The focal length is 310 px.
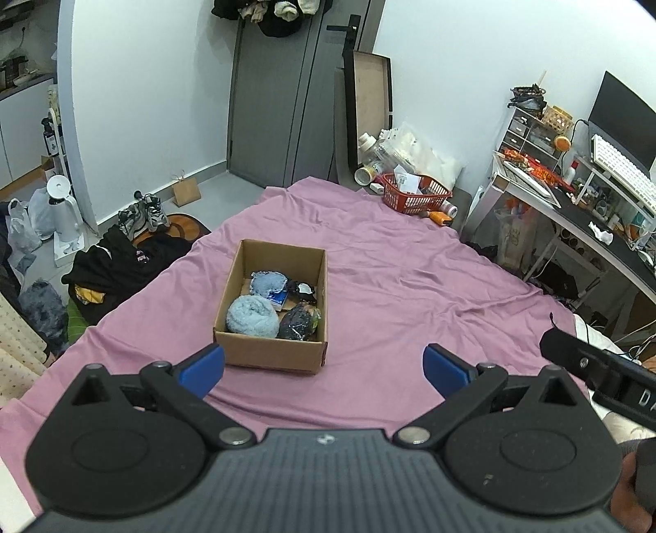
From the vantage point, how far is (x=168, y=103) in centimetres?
115.1

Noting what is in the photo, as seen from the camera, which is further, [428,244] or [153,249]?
[153,249]

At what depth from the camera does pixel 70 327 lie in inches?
31.85

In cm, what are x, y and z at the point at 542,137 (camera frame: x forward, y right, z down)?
(74.7, 72.7, -45.0)

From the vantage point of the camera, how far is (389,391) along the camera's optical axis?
1.439 ft

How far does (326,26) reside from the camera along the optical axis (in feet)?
3.326

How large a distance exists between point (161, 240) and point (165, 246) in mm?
78

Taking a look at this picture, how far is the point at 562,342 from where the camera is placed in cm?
12.3

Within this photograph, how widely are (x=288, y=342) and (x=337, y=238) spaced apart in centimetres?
36.3

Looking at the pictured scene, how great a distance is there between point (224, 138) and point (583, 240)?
1792 millimetres

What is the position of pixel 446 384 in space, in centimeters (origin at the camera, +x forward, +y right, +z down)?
(10.5, 4.7, 4.3)

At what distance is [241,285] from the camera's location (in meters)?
0.537

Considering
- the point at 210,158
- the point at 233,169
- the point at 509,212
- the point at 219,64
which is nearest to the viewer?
the point at 509,212

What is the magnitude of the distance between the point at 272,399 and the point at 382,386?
16.8cm

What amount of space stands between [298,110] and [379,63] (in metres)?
0.509

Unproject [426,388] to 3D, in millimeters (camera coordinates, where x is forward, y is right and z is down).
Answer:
(448, 165, 187)

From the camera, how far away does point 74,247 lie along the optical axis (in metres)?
1.018

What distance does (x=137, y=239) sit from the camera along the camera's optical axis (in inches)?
47.33

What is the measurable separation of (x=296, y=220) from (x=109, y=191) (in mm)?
1039

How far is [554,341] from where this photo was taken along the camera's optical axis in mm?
129

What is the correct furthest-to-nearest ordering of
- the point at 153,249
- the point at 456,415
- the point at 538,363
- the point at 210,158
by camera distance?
the point at 210,158
the point at 153,249
the point at 538,363
the point at 456,415

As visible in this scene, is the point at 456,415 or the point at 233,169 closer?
the point at 456,415

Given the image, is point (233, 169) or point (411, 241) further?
point (233, 169)
